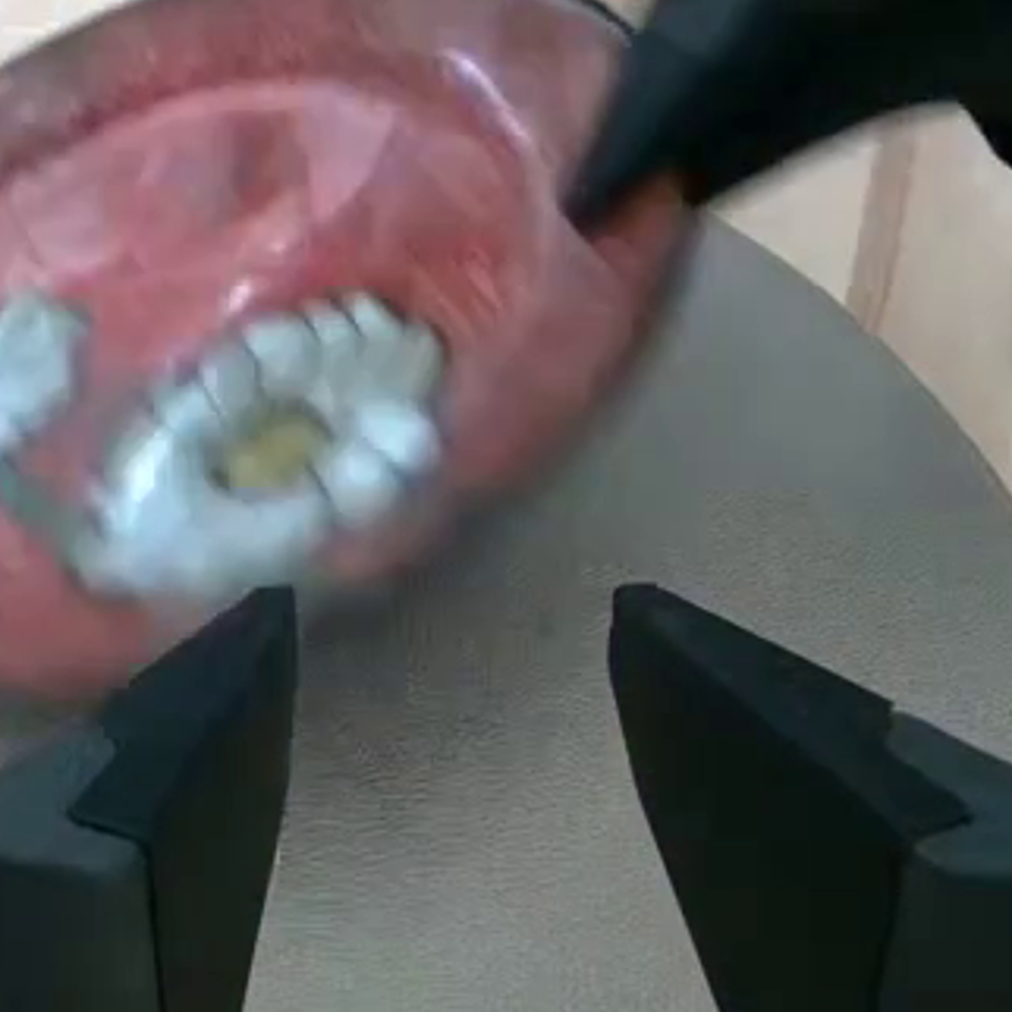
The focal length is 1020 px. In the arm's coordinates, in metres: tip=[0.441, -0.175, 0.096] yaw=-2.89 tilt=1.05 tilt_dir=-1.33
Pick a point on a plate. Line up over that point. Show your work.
Plate: at (199, 325)
Spot straight below the gripper: (411, 909)
Offset right in the picture ≈ -0.042 m
Offset up in the picture ≈ 0.094 m
Picture right, in the arm's axes = (cos(yaw), sin(yaw)) = (cos(-2.89), sin(-2.89)) = (-0.969, -0.249)
Picture up, in the arm's axes = (-sin(yaw), cos(yaw)) = (0.249, -0.969)
Move = offset right · picture right + offset up · picture up = -0.042 · (-0.969, -0.249) + 0.094 · (0.249, -0.969) = (0.064, -0.081) m
New position = tip + move = (0.441, -0.175) + (0.064, -0.081) = (0.505, -0.256) m
Length of the move = √(0.064² + (-0.081)²) = 0.103 m
Lined up before the move (within 0.02 m)? 0.103 ≥ 0.02, so no
